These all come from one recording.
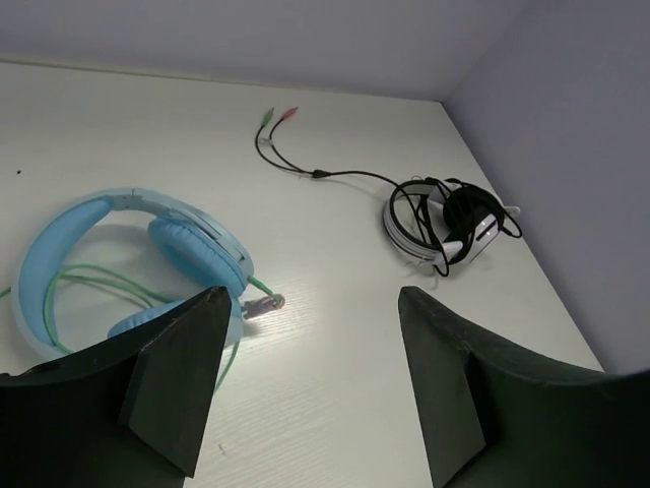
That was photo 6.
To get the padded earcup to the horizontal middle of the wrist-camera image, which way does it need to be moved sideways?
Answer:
Right.
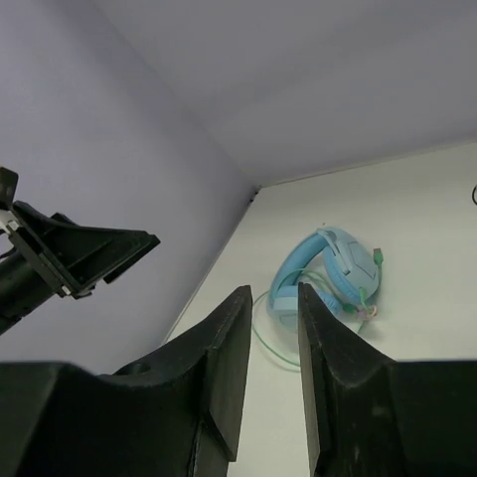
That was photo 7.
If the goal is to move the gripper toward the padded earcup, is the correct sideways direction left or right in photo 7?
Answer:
Right.
